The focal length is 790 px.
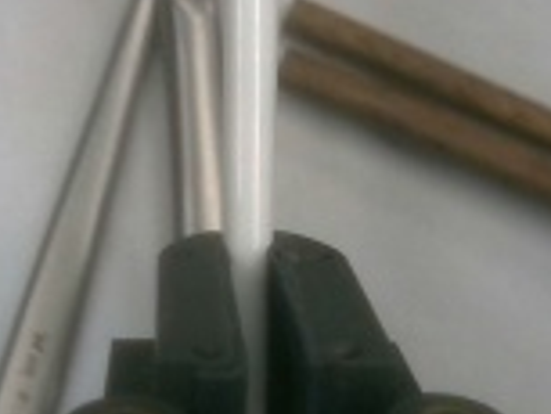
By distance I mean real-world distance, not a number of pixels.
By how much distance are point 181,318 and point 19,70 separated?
8.9 centimetres

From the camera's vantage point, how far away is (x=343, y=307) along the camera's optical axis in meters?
0.08

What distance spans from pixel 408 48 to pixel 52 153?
0.07m

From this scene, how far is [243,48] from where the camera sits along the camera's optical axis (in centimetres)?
13.0

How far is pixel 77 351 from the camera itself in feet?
0.47

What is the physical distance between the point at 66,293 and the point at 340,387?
0.08 m

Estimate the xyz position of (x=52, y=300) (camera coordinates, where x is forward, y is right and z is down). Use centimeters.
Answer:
(14.1, -4.1, 1.7)

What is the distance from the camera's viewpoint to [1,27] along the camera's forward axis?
15.0 cm

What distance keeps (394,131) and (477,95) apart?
0.02 meters

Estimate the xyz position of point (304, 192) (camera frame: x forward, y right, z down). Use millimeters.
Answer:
(155, 5, -3)

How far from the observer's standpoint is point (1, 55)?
0.491 feet

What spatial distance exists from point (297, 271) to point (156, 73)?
7.2 centimetres

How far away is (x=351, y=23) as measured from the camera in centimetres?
15.4

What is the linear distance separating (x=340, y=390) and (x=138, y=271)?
80mm

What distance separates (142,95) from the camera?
0.15 metres

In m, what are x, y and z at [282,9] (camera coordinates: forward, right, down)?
(0.159, 0.001, -0.039)

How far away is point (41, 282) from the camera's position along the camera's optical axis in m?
0.14

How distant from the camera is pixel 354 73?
156 mm
